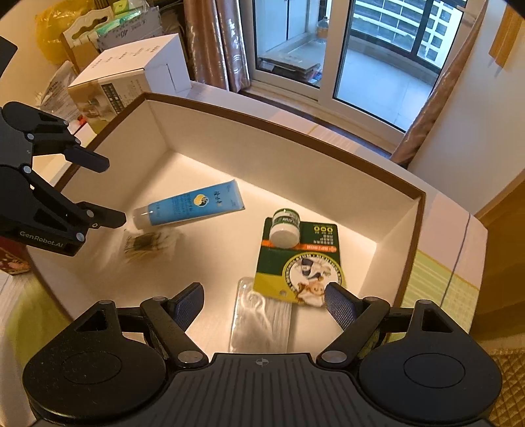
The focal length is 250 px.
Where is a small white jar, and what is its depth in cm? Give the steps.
Pixel: (285, 230)
Endpoints: (284, 208), (284, 248)
Span in the image = 248 - 208 = 40 px
True span ~ 4.3 cm
Depth = focal length * true span / span in the image = 250 * 4.3 / 40 = 26.9 cm
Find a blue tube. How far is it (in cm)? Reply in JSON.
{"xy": [194, 205], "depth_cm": 29.4}
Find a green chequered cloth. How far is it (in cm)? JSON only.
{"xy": [436, 289], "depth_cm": 24.8}
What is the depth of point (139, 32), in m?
0.76
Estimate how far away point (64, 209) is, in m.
0.12
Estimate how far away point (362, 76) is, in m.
1.71
